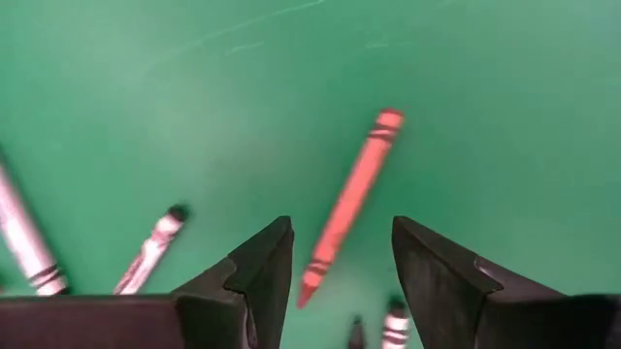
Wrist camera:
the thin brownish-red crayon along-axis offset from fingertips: 1.3 in
